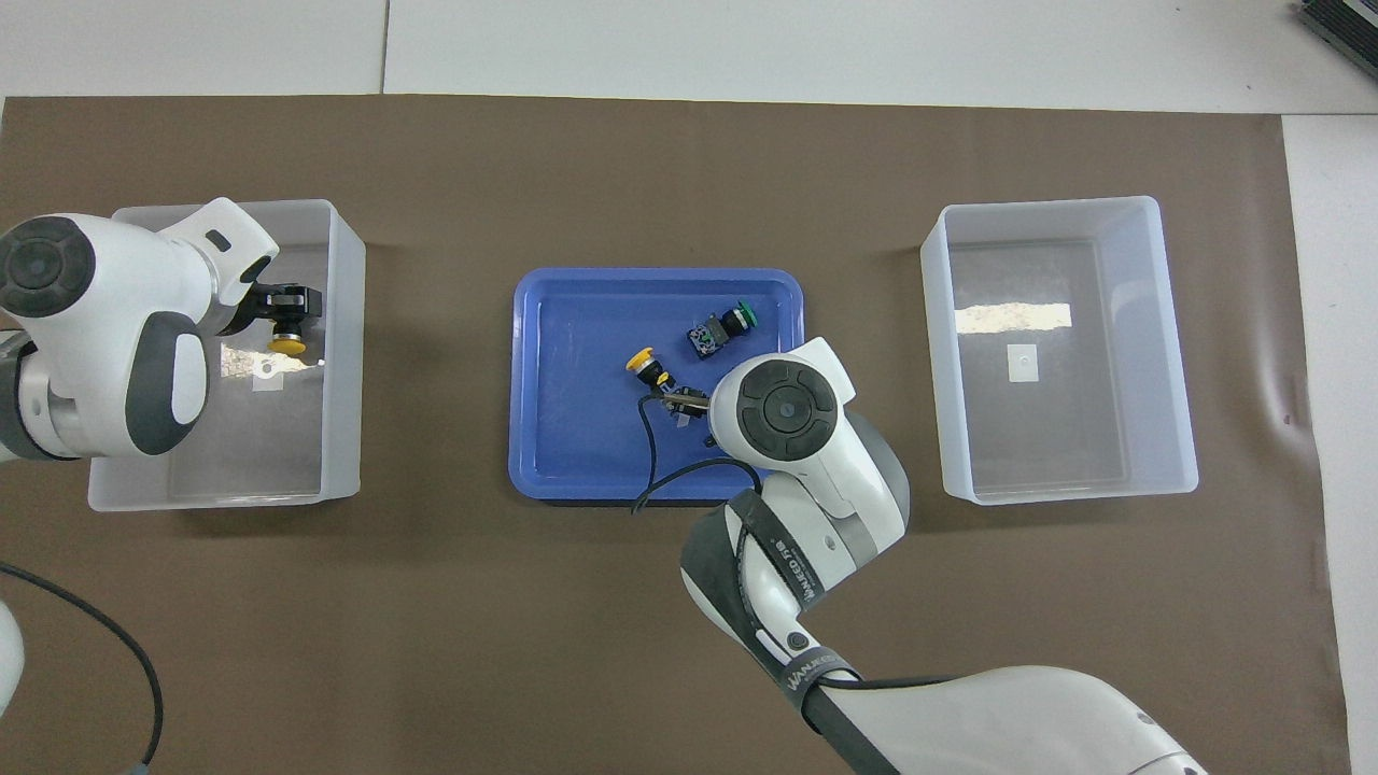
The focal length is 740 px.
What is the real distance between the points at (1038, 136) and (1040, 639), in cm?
61.3
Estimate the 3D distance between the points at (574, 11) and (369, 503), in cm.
66.6
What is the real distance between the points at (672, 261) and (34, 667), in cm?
85.0
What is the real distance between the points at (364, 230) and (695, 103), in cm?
43.7
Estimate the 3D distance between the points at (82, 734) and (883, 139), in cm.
115.5
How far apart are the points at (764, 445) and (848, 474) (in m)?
0.068
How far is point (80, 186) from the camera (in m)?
0.922
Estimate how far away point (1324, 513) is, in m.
0.860
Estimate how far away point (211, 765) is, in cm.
80.8
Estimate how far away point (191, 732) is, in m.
0.816
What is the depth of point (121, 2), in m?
0.954
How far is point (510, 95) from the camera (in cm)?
92.9
